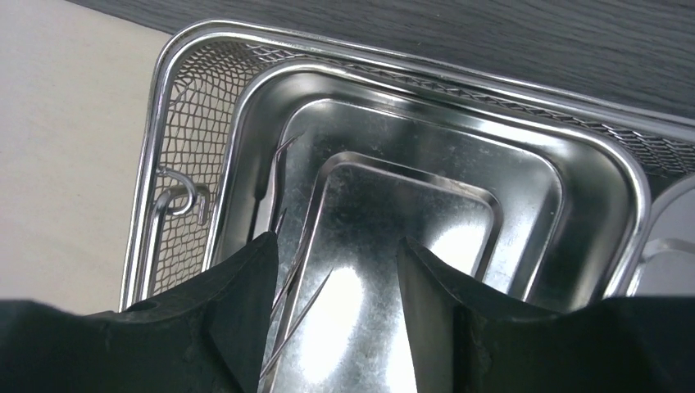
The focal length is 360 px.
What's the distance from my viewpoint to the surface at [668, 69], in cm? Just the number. 16
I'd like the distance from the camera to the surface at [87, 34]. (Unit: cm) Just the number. 20
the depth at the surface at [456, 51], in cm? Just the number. 17
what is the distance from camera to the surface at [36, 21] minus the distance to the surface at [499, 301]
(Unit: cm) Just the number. 12
